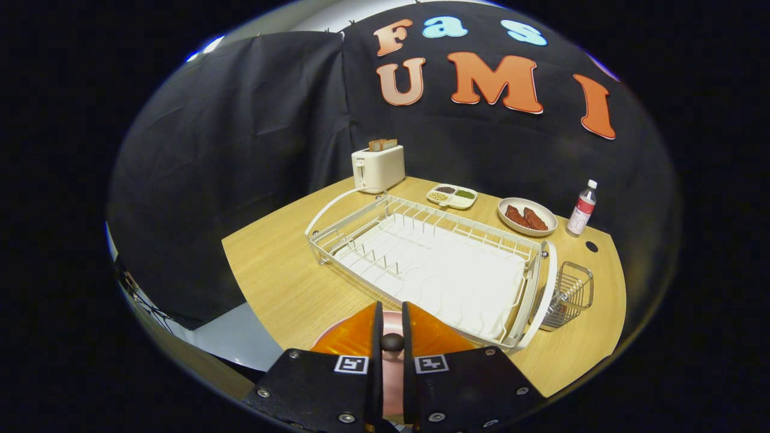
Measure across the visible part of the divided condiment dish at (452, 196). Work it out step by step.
Real size ≈ 15.9 cm
Opposite edges: (427, 191), (475, 201)
Size in pixels = √((475 − 427)² + (201 − 191)²) = 49 px
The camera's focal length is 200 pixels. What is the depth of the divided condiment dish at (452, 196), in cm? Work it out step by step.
Distance = focal length × real size / size in pixels = 200 × 15.9 / 49 = 64.9 cm
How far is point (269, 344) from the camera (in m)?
0.72
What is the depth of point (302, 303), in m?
0.29
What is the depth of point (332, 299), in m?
0.30
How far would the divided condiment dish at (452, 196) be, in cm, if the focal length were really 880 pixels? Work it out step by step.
Distance = focal length × real size / size in pixels = 880 × 15.9 / 49 = 285.6 cm
